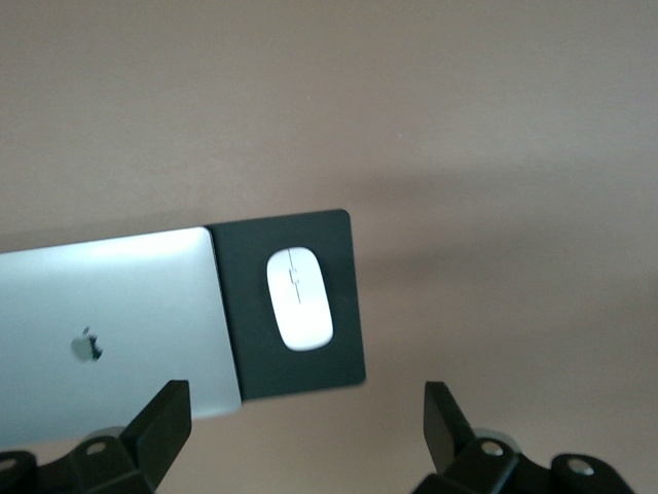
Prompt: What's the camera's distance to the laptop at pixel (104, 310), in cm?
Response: That's 41.7cm.

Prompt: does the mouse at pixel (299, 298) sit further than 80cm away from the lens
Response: No

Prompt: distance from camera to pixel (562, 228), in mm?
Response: 459mm.

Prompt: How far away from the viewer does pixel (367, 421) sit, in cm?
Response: That's 47.8cm.

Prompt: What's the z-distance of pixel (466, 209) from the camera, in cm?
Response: 44.5cm or so.

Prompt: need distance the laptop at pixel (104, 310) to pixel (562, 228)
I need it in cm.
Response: Just about 51.7cm.

